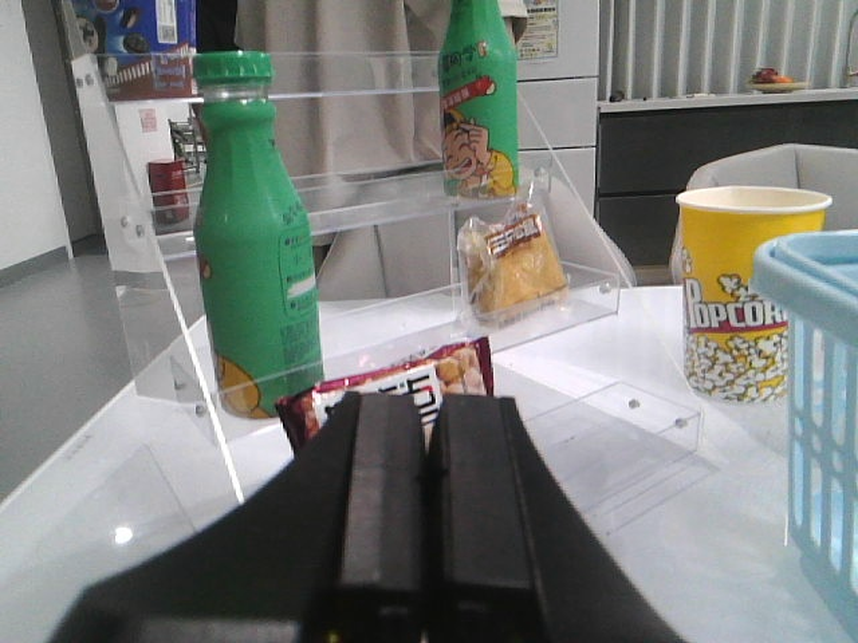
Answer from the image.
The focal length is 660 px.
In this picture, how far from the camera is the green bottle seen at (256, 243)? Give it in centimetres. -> approx. 35.9 centimeters
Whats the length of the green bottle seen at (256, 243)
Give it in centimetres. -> approx. 20.1 centimeters
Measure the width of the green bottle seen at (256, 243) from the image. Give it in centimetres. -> approx. 6.1 centimeters
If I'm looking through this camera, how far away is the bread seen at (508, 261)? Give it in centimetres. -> approx. 49.5 centimeters
